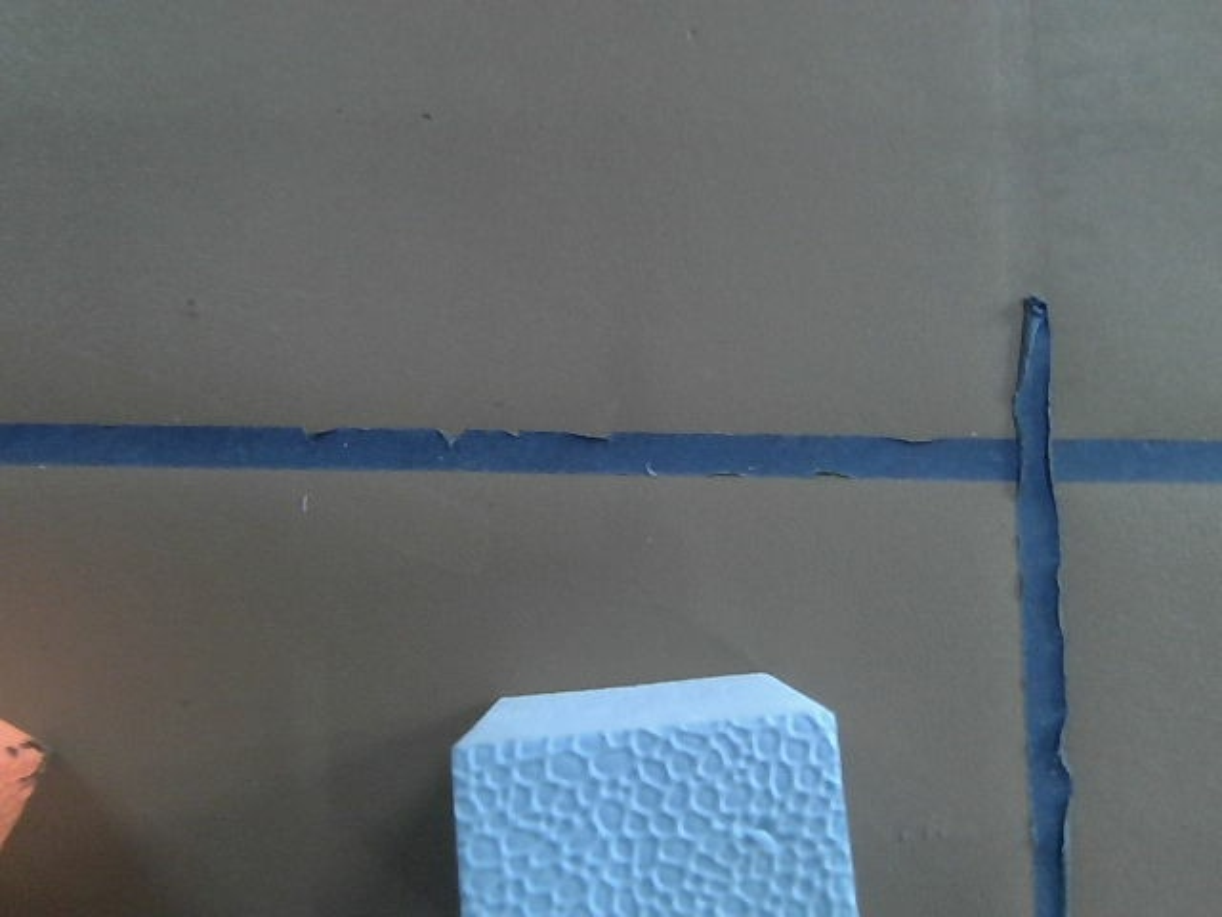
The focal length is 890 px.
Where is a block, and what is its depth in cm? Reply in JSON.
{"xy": [676, 797], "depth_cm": 13.5}
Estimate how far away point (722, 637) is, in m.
0.198
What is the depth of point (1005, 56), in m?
0.216
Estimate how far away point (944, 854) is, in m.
0.193
